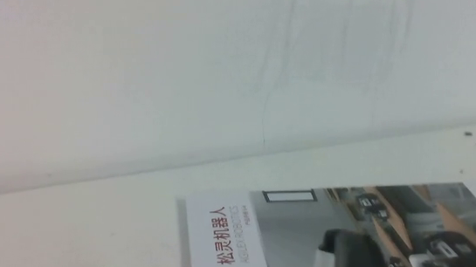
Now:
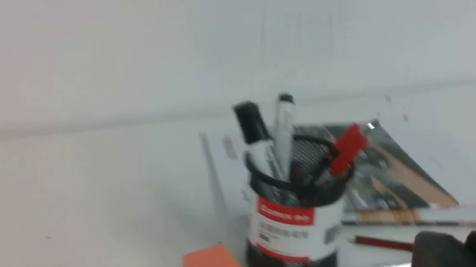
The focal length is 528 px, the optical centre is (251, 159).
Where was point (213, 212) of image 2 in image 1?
out of view
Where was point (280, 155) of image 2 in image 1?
out of view
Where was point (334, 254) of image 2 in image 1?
out of view
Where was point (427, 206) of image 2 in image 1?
out of view
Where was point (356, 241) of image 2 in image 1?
out of view
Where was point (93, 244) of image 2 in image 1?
out of view
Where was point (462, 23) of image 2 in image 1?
out of view
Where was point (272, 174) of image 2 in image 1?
out of view
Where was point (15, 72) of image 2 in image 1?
out of view
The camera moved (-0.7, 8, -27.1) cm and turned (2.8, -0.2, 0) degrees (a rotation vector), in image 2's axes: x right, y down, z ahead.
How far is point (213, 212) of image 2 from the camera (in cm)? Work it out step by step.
Same point in image 1: out of view, so can't triangulate
Estimated depth: about 56.9 cm
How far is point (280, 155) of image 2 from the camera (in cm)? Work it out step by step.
Same point in image 1: out of view, so can't triangulate
Estimated depth: about 44.2 cm
